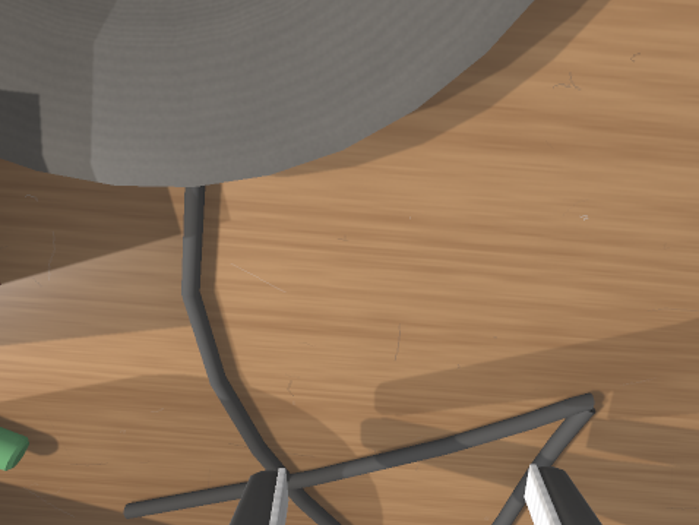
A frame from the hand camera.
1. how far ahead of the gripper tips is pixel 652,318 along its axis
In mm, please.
~18 millimeters
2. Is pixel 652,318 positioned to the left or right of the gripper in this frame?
right
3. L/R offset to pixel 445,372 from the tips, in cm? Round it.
right by 1 centimeter
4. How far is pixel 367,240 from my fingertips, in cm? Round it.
~5 centimeters
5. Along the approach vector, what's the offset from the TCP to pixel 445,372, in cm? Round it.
~2 centimeters
